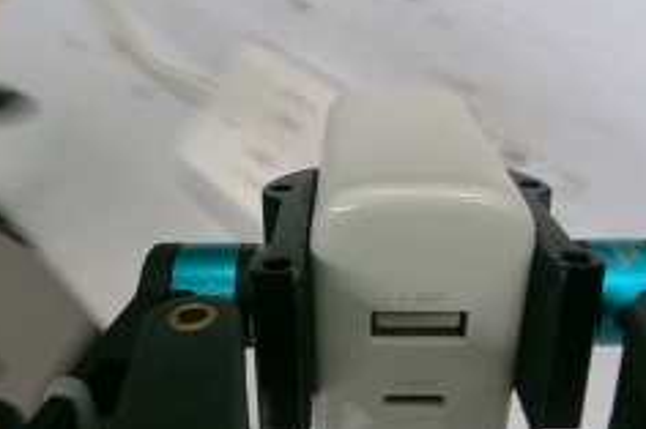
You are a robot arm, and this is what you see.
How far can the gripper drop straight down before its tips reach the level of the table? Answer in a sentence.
The tips are 8.4 inches up.
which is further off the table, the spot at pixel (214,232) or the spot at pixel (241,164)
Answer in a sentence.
It's the spot at pixel (241,164).
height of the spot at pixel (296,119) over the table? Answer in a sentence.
It's 1.3 inches up.
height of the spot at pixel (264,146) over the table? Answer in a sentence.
It's 1.3 inches up.
